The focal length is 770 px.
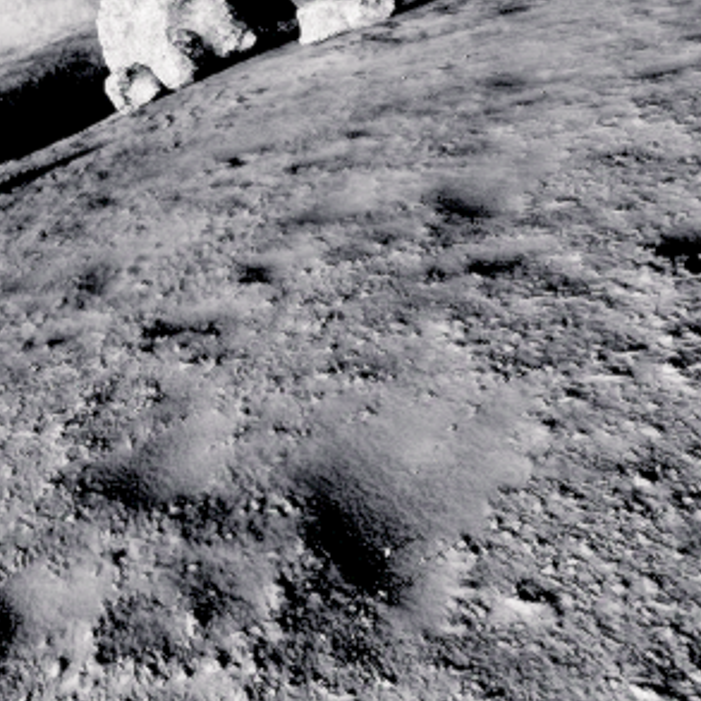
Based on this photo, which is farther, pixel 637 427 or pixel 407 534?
pixel 637 427

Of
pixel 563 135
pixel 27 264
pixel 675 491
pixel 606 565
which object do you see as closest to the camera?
pixel 606 565

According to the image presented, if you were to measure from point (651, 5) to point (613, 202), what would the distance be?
21.3 ft

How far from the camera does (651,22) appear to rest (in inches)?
409

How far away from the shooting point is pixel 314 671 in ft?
9.95

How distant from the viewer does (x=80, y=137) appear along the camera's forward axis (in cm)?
2274

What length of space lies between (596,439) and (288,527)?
5.22ft

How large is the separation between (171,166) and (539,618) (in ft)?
37.6

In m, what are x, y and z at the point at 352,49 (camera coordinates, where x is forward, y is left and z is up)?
(18.28, 0.02, 6.84)

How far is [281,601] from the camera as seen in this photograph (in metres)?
3.42

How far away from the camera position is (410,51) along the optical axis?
49.2ft

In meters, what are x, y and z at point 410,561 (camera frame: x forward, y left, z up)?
(3.43, -0.26, -0.96)

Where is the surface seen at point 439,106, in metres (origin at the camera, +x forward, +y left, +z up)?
(10.35, -1.10, 3.12)

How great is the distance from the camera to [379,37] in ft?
61.0

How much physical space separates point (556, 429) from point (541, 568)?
95 cm

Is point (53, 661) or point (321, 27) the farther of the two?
point (321, 27)

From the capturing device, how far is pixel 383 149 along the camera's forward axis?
9336 millimetres

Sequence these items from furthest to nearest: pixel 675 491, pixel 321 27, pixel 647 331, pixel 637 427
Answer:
1. pixel 321 27
2. pixel 647 331
3. pixel 637 427
4. pixel 675 491

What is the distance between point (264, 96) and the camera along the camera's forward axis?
16.5m

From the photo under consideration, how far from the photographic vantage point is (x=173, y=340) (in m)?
6.32

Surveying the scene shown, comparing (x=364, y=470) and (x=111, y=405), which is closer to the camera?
(x=364, y=470)

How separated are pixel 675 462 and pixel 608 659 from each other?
1116 mm

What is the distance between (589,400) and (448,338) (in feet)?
3.93
